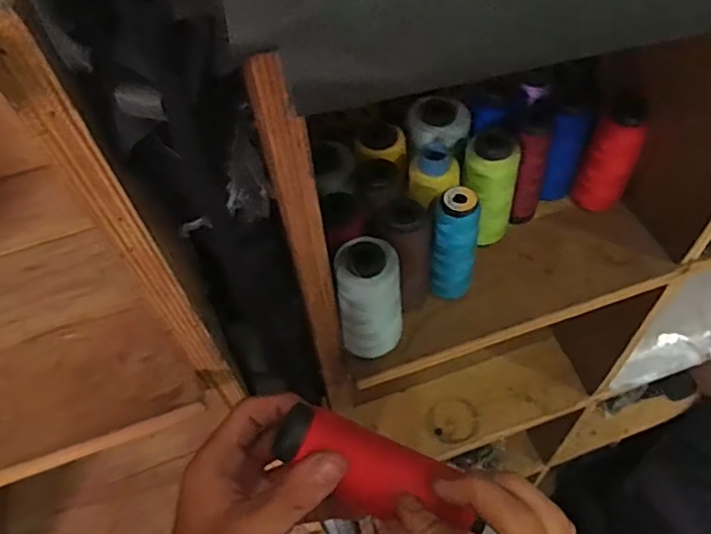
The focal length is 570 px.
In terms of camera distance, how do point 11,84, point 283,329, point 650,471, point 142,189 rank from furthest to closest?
point 650,471 > point 283,329 > point 142,189 > point 11,84

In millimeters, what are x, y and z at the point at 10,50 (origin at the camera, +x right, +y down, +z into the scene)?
(-135, -84, 231)

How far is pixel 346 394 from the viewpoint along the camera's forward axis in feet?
1.812

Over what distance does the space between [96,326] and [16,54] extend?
290 mm

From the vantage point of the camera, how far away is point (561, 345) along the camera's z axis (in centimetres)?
76.8

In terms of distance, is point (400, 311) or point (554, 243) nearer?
point (400, 311)

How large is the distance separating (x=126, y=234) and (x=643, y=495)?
980mm

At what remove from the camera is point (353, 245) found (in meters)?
0.415

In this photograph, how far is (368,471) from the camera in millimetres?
269

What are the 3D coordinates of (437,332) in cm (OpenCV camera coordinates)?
(7.4, 5.9, 50.1)

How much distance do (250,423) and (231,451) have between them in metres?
0.020

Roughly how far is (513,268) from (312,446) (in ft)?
1.047

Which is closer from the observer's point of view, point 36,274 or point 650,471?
point 36,274

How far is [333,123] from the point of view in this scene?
0.583 meters

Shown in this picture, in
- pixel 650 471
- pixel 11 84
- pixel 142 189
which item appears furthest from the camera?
pixel 650 471

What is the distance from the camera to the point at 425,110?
19.49 inches

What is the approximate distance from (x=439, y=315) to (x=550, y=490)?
93.1 centimetres

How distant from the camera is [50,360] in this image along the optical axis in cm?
45.7

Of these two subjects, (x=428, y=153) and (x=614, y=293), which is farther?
(x=614, y=293)

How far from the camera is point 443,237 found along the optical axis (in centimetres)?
46.0

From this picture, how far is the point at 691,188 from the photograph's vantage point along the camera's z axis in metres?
0.478

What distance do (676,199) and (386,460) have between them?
0.382m

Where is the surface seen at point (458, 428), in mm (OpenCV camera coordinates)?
(137, 214, 734)
